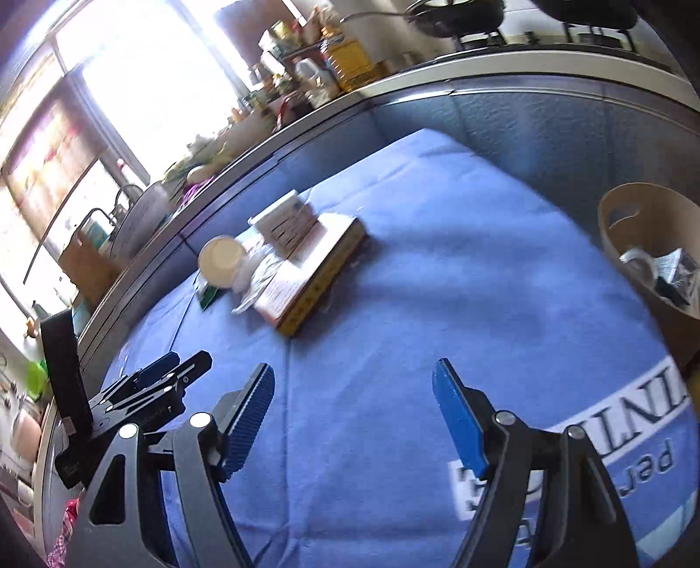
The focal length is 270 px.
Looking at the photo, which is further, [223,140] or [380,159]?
[223,140]

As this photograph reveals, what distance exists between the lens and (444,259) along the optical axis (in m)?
0.189

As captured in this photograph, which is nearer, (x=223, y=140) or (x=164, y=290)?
(x=164, y=290)

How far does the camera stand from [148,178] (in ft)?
3.273

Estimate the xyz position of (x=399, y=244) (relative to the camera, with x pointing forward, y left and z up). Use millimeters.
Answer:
(221, -40, 45)

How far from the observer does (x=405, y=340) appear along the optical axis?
175mm

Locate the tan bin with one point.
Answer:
[630, 244]

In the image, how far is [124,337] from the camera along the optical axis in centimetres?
66.3

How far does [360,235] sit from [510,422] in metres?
0.208

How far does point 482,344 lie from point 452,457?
0.068 m

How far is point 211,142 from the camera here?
98.6 centimetres

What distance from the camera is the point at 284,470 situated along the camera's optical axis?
0.511ft

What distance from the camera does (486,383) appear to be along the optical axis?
131 millimetres

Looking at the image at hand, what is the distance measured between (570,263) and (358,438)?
6.90 inches

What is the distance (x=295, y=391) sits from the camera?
0.642 feet

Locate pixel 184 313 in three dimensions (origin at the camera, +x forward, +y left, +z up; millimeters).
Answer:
(411, 300, -27)

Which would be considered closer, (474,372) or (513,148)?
(474,372)

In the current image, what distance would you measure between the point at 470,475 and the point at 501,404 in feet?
0.137
